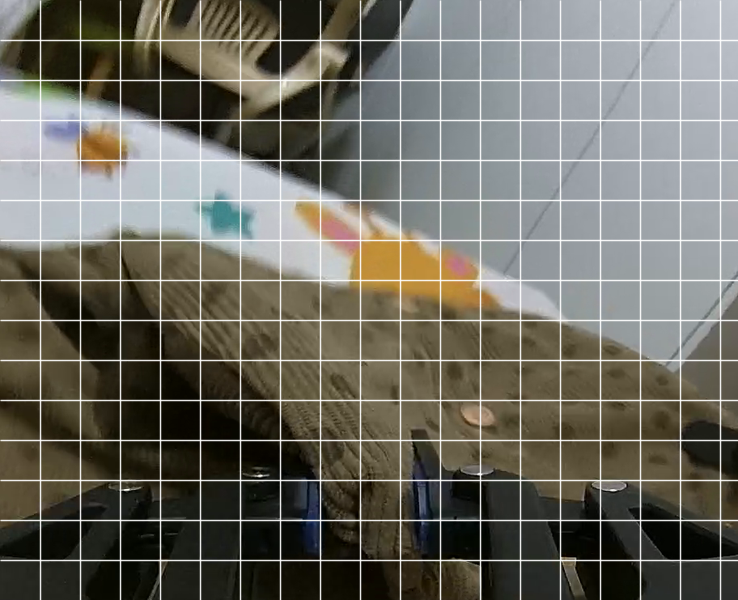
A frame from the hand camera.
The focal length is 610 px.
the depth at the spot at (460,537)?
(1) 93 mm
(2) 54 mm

(1) 93 mm

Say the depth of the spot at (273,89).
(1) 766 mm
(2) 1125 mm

(2) 1125 mm

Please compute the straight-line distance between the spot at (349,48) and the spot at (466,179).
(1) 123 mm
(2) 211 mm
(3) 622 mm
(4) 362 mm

(4) 362 mm

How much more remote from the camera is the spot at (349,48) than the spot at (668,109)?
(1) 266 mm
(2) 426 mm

(1) 266 mm

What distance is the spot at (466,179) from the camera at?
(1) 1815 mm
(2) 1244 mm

(2) 1244 mm

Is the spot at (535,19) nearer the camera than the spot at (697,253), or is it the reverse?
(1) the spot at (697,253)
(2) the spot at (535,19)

(1) the spot at (697,253)

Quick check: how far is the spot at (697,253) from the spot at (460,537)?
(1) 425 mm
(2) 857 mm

(2) 857 mm

